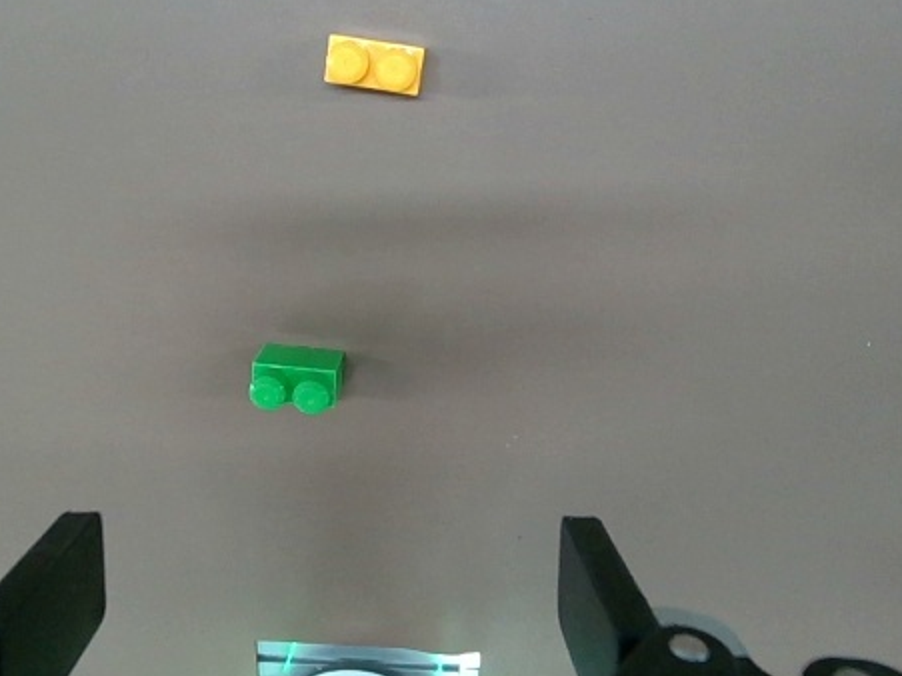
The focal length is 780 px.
Question: How far is it from the fingertips to the yellow block? Report lengths in cm. Format: JSON
Answer: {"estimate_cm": 37.6}

Question: What left-right shift would put the TCP in line with the green two-stud brick? Report lengths in cm. Format: JSON Count right as positive.
Answer: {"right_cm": -5.4}

Question: Where along the depth axis is the green two-stud brick, counting from the camera? Report lengths in cm. Format: JSON
Answer: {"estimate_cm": 56.3}

